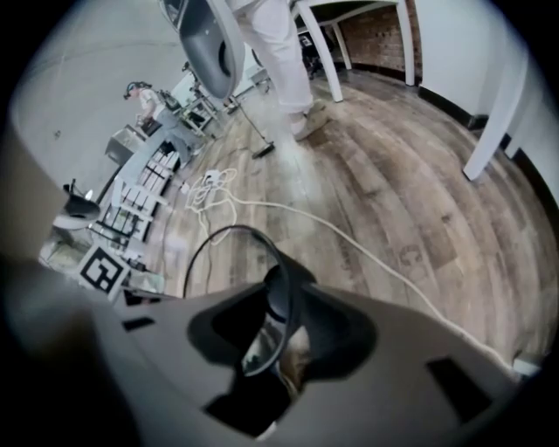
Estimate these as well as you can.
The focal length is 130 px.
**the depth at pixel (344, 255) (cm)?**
around 35.5 cm

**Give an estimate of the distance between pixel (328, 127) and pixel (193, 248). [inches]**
around 42.4 in

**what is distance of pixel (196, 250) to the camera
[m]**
around 0.678 m

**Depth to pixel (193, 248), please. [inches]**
around 27.7 in

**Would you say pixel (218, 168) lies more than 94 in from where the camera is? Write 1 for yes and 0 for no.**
0

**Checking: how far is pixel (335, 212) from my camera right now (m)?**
around 0.421 m

